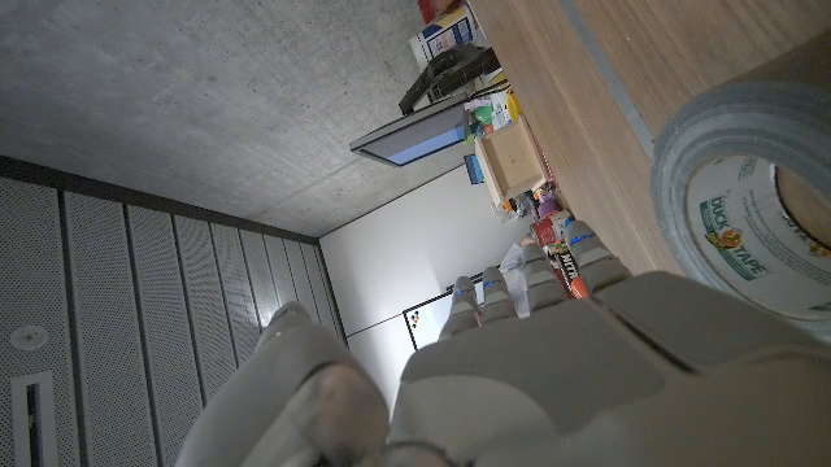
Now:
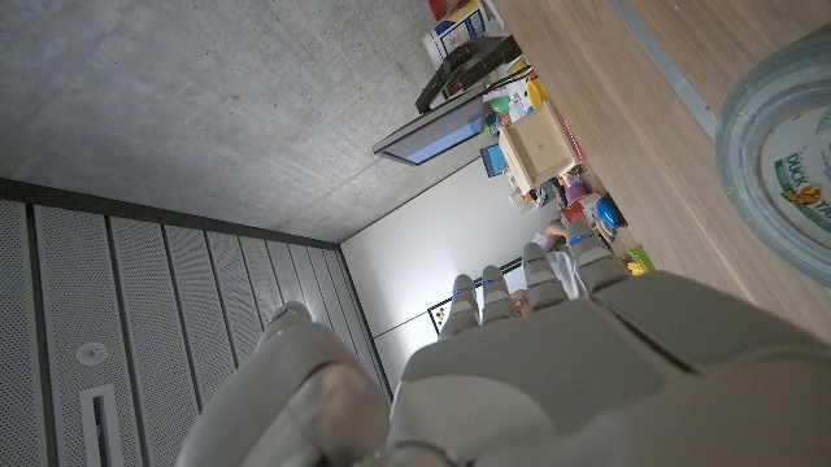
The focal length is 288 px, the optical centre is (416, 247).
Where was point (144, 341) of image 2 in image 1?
[93, 328]
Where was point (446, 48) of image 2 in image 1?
[432, 52]
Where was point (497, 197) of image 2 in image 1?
[479, 205]
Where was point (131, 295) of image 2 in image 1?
[82, 277]
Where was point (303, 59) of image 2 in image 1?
[285, 46]
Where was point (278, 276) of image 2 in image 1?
[250, 267]
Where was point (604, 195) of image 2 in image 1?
[572, 213]
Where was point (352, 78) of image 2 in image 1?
[337, 72]
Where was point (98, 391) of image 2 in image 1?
[33, 378]
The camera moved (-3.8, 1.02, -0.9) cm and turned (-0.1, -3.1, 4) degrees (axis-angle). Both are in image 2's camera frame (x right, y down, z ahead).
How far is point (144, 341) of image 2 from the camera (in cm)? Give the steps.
In image 1: (93, 328)
Lens distortion: small
Without the rotation = (93, 328) rotated by (0.1, 3.1, -4) degrees = (132, 344)
Parallax in x = 132 − 144 = -12 px
Pixels from centre = 132 − 416 = -284 px
Depth = (focal length × move right − pixels from centre × move ahead) ÷ parallax = (288 × (-3.8) − (-284) × (-0.9)) ÷ (-12) = (-1094.4 − 255.6) ÷ (-12) = -1350 ÷ (-12) = 112.5 cm
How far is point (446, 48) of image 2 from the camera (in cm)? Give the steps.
In image 1: (432, 52)
Lens distortion: small, but non-square pixels can throw off triangulation
Depth ≈ 97.6 cm
